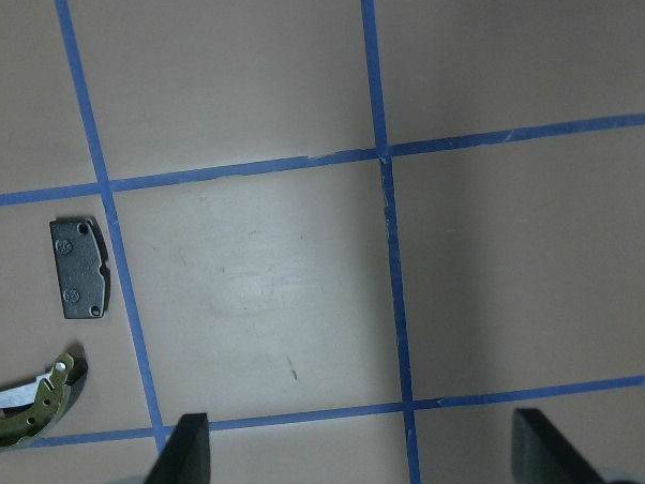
Looking through the camera, the spot at column 349, row 53 is about 398 mm away.
The depth of the spot at column 555, row 207 is 425 mm.
In the real scene, the spot at column 555, row 207 and the spot at column 213, row 63 are separated by 309 mm, point to point.
From the viewpoint of this photo, the spot at column 213, row 63 is 401 mm away.
The range from the camera to the spot at column 302, row 363 is 461 mm.
The distance of the spot at column 339, row 84 from the spot at column 34, row 64 is about 249 mm.
The spot at column 63, row 459 and the spot at column 349, row 53 are 469 mm apart.
Comparing the spot at column 63, row 459 with the spot at column 339, row 84, the nearer to the camera is the spot at column 339, row 84.
